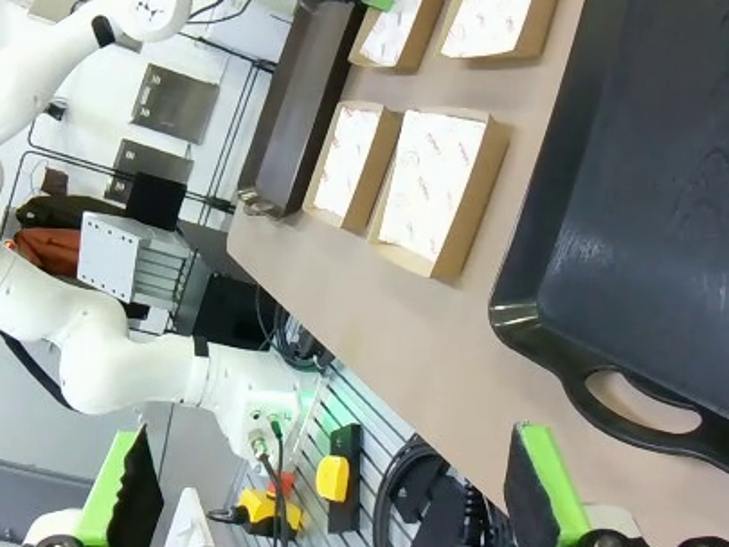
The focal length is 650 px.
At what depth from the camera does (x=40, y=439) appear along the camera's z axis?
4050 millimetres

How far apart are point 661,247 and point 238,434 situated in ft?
2.718

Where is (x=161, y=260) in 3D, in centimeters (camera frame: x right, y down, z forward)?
(-65.4, -4.3, 203.2)

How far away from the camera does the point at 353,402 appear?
0.920 metres

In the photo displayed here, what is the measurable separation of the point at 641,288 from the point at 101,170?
406.0cm

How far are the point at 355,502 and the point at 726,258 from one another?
0.644 metres

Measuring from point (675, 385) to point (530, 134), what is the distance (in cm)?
24.9

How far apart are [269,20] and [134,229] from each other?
2.595 meters

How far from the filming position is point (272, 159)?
3.504 feet

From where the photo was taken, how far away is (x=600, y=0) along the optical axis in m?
0.432

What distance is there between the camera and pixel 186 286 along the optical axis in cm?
200.0

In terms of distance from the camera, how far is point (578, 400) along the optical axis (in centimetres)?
35.7

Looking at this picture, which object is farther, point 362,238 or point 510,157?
point 362,238

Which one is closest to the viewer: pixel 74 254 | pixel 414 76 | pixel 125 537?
pixel 125 537

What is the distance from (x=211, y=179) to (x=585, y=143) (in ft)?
13.305

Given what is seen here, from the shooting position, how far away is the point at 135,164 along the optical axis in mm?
4041

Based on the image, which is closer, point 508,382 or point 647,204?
point 647,204

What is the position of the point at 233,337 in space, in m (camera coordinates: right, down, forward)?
(-0.378, 0.186, 1.852)

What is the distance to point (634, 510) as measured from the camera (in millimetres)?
336

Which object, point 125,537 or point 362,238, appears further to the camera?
point 362,238

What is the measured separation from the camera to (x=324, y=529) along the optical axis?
0.888 metres

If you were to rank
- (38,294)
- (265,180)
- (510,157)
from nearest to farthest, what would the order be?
(510,157), (38,294), (265,180)

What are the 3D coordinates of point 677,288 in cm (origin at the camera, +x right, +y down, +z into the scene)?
(18.1, 0.9, 34.8)
